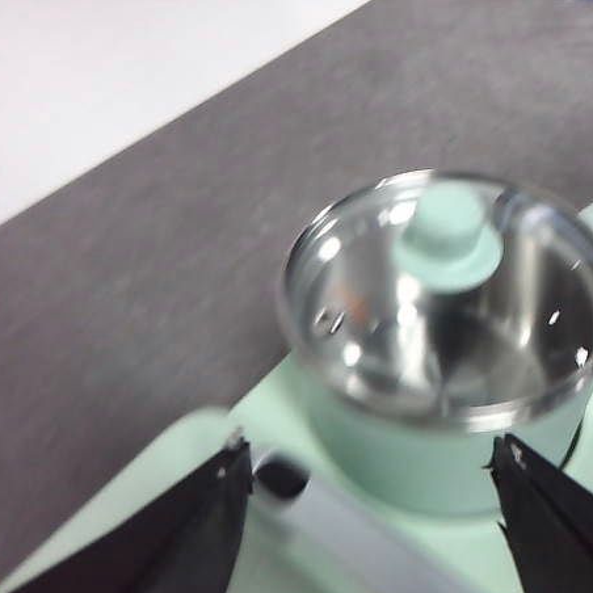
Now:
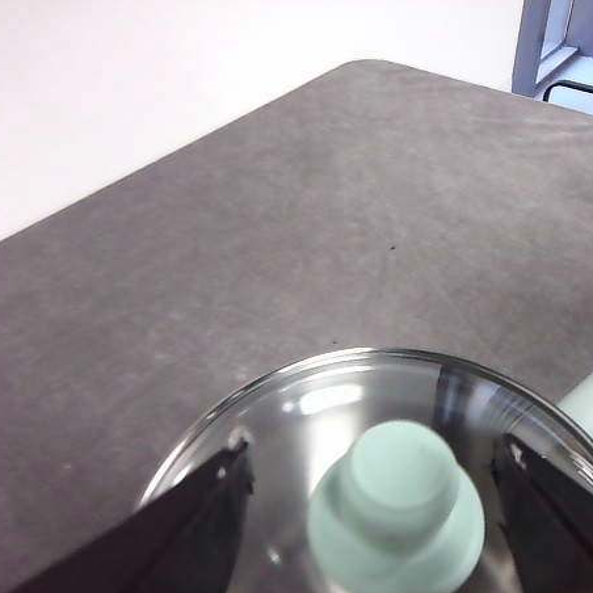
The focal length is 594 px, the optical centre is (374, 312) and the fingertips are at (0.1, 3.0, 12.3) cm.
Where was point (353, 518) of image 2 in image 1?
[421, 242]
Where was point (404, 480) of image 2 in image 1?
[450, 216]
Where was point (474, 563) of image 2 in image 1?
[493, 269]
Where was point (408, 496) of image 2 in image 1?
[453, 222]
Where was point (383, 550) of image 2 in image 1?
[438, 257]
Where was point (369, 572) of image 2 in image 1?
[429, 270]
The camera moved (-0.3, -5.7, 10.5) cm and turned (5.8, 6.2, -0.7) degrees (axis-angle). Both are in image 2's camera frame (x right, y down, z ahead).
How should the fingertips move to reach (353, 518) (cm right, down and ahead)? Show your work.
Match in image 1: (421, 242)
Lens distortion: small
Without the rotation = (421, 242) rotated by (-5.8, -6.2, 0.7) degrees = (357, 303)
Shift in y = 303 - 518 = -215 px
Pixels from centre = 303 - 312 = -9 px
Depth = (focal length * move down - pixels from centre * move ahead) / shift = (594 * (-5.7) - (-9) * 10.5) / (-215) = (-3385.8 - (-94.5)) / (-215) = -3291.3 / (-215) = 15.3 cm
Right of the camera = (x - centre x) * depth / focal length = (353 - 374) * 15.3 / 594 = -0.5 cm
Down from the camera = (y - centre y) * depth / focal length = (518 - 312) * 15.3 / 594 = 5.3 cm
Offset = (right, down, depth) - fingertips = (-0.5, 5.3, 15.3) - (0.1, 3.0, 12.3) = (-0.6, 2.3, 3.0) cm
Between the fingers? no
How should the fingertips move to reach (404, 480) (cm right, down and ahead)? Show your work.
Match in image 1: (450, 216)
Lens distortion: small
Without the rotation = (450, 216) rotated by (-5.8, -6.2, 0.7) degrees = (386, 278)
Shift in y = 278 - 480 = -202 px
Pixels from centre = 278 - 312 = -34 px
Depth = (focal length * move down - pixels from centre * move ahead) / shift = (594 * (-5.7) - (-34) * 10.5) / (-202) = (-3385.8 - (-357)) / (-202) = -3028.8 / (-202) = 15.0 cm
Right of the camera = (x - centre x) * depth / focal length = (404 - 374) * 15.0 / 594 = 0.8 cm
Down from the camera = (y - centre y) * depth / focal length = (480 - 312) * 15.0 / 594 = 4.2 cm
Offset = (right, down, depth) - fingertips = (0.8, 4.2, 15.0) - (0.1, 3.0, 12.3) = (0.7, 1.2, 2.7) cm
Between the fingers? no
